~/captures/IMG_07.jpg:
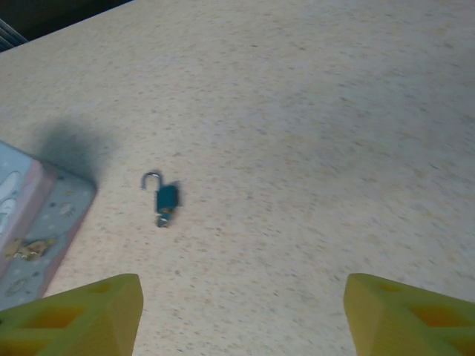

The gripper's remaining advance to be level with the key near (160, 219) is 18 cm.
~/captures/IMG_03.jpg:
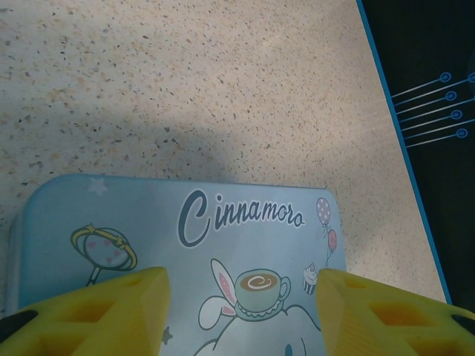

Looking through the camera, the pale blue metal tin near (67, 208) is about 8 cm away.
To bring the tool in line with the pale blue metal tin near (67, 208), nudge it left.
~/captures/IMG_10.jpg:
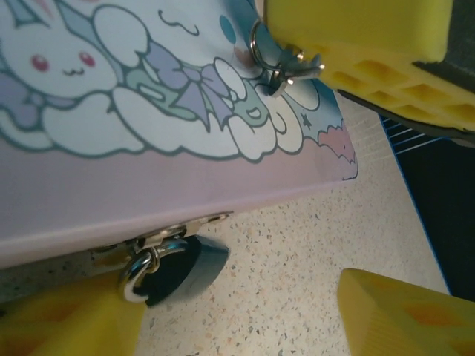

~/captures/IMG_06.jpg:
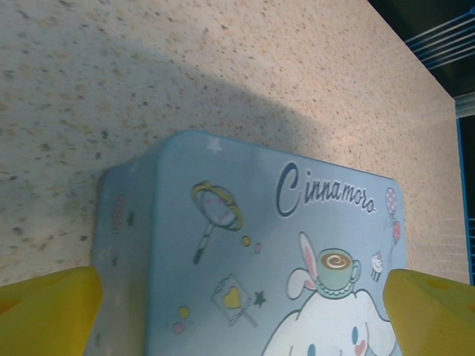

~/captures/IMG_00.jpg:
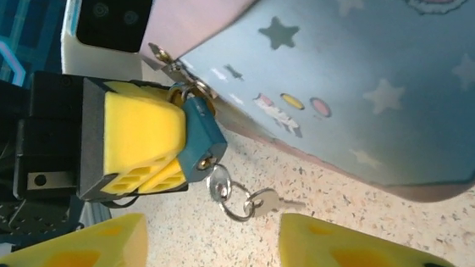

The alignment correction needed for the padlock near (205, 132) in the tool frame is 0 cm to the left and 1 cm up.
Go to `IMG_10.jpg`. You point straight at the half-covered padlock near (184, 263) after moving 2 cm to the left and 1 cm up.
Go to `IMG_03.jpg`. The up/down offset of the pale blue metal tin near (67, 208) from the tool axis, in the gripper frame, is 3 cm up.
